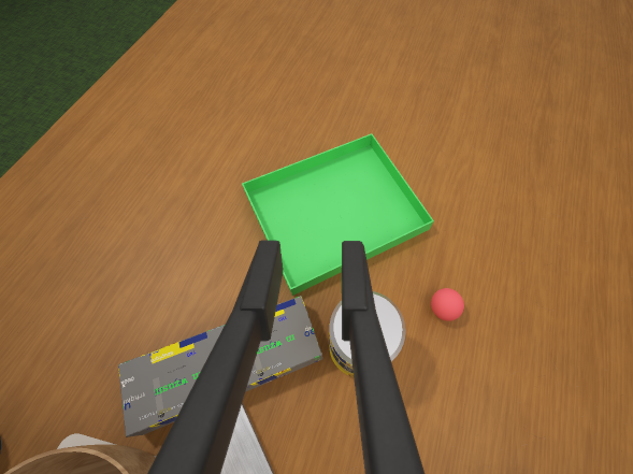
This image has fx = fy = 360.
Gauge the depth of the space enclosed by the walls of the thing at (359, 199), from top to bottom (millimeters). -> 25 mm
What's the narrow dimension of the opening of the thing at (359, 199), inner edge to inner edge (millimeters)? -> 171 mm
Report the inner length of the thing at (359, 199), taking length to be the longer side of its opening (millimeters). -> 212 mm
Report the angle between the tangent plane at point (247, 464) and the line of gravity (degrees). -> 90°
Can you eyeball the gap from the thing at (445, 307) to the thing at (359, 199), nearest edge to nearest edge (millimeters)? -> 83 mm
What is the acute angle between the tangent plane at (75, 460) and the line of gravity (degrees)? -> 8°
